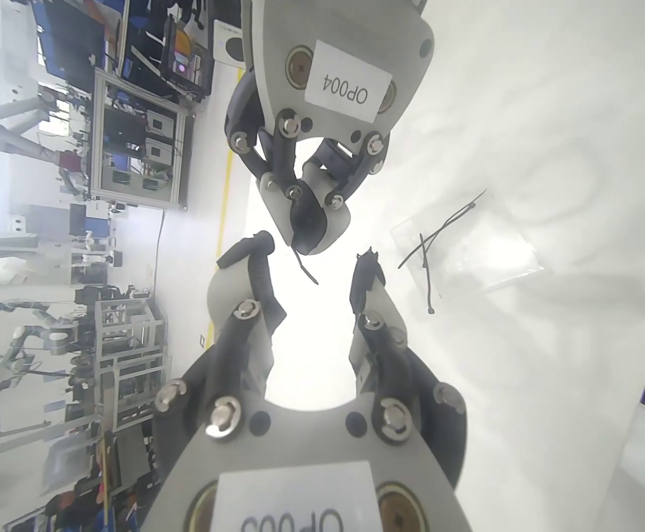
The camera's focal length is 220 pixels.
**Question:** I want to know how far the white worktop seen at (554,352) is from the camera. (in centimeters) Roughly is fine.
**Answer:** 19 cm

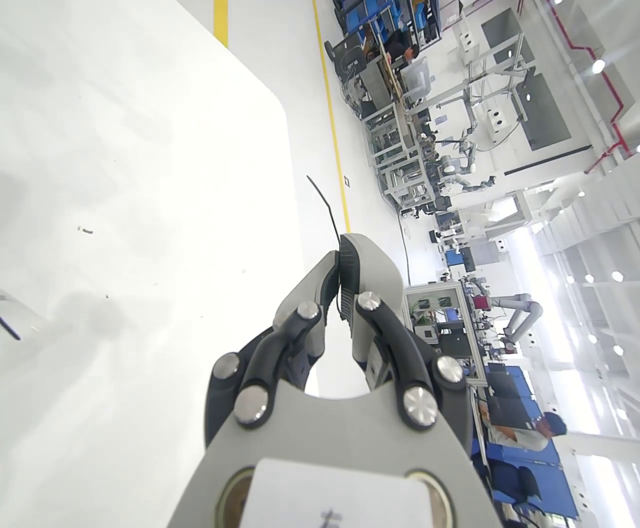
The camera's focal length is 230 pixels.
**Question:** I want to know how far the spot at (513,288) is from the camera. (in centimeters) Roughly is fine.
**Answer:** 531 cm

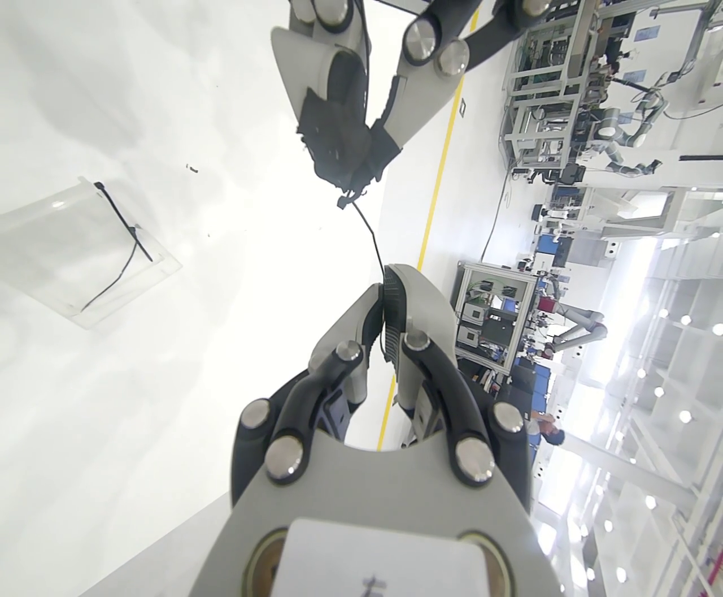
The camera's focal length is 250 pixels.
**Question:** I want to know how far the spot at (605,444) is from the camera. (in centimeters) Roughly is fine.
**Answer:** 489 cm

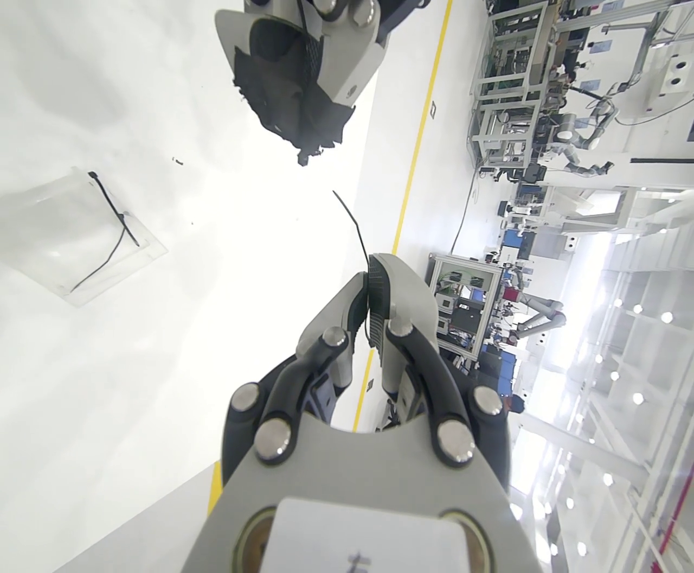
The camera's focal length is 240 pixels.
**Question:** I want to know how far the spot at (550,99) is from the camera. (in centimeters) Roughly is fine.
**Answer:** 330 cm

